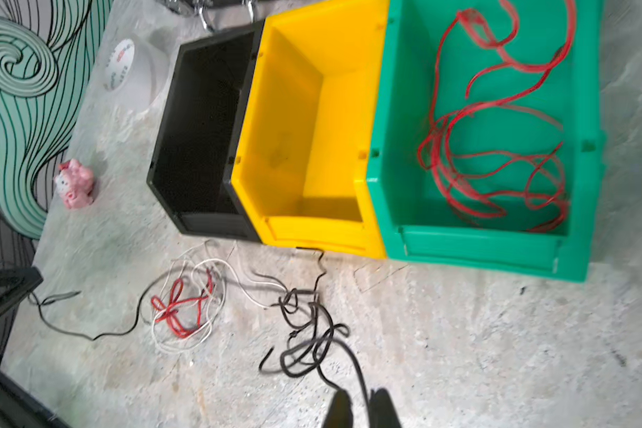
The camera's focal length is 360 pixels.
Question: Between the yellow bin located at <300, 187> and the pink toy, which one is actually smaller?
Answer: pink toy

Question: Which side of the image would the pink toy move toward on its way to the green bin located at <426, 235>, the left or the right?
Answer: right

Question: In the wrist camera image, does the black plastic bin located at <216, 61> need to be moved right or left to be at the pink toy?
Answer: left

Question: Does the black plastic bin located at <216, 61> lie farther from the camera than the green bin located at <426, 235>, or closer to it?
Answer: farther

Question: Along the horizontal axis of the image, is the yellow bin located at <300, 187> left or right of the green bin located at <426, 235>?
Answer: left

